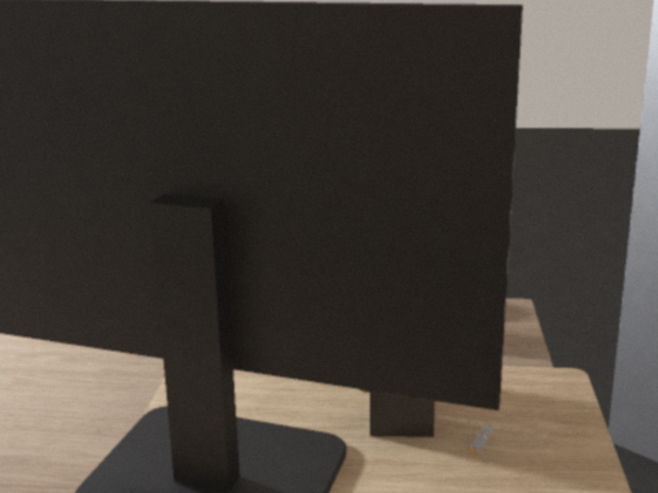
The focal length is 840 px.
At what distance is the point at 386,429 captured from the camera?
2.806ft

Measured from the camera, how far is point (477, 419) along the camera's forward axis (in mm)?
885

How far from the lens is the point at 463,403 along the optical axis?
2.266 feet

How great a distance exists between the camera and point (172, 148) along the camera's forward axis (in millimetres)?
686

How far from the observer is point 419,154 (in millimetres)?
624

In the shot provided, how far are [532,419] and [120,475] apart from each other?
0.415 metres

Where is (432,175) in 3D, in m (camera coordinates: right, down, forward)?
(0.077, -0.053, 0.628)

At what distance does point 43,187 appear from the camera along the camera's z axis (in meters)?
0.739

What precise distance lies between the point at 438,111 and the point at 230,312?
0.832 ft

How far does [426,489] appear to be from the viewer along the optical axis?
783 millimetres

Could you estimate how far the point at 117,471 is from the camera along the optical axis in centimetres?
79.7

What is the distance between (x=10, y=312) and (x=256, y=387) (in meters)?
0.281

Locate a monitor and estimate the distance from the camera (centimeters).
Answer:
(242, 217), 69.0 centimeters

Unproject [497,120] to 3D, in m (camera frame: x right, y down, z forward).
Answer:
(0.120, -0.090, 0.598)

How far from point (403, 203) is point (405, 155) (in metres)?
0.038
